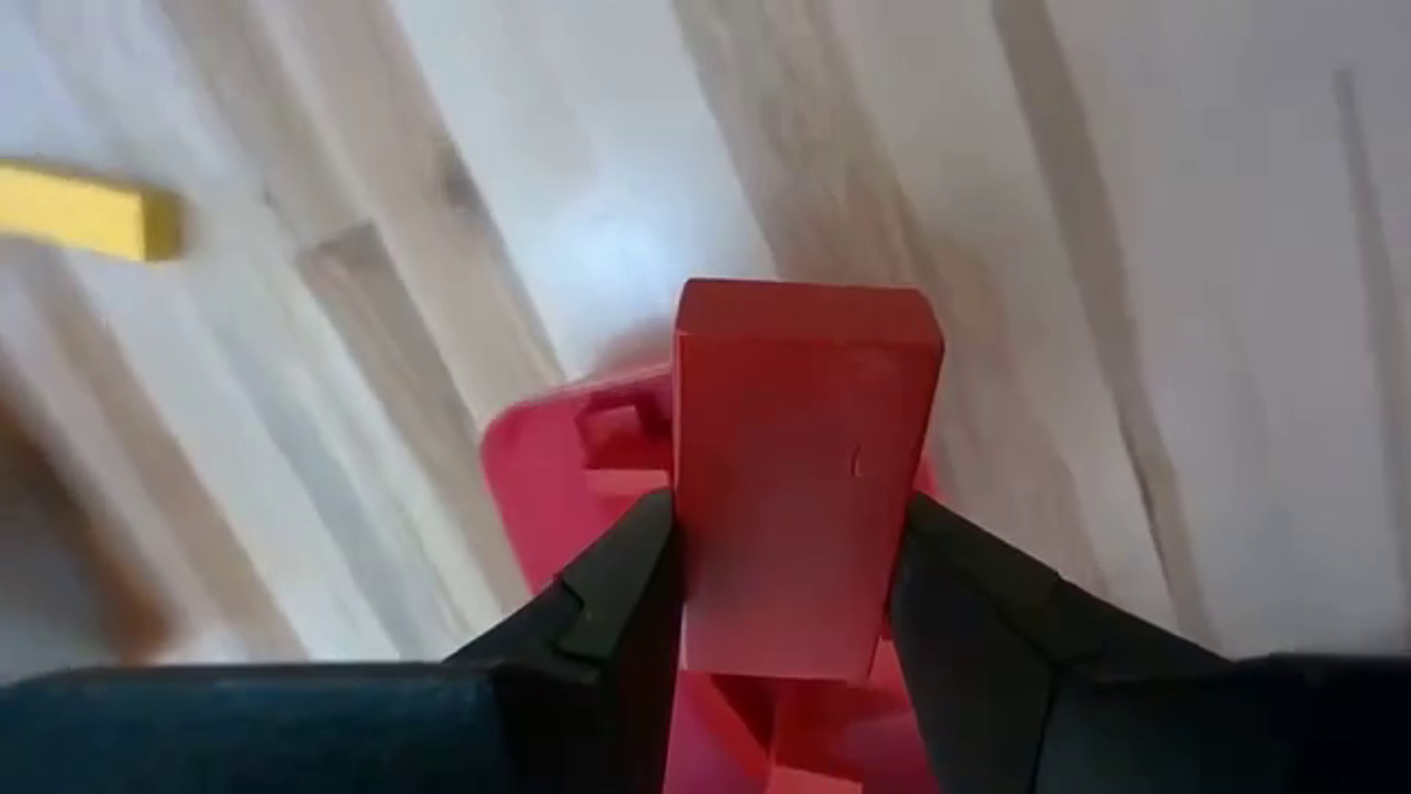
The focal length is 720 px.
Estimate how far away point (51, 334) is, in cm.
29.0
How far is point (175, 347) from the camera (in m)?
0.284
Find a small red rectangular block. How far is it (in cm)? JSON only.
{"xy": [805, 356], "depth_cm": 7.7}
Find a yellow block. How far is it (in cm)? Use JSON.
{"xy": [115, 219], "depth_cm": 25.8}
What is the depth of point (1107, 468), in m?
0.250
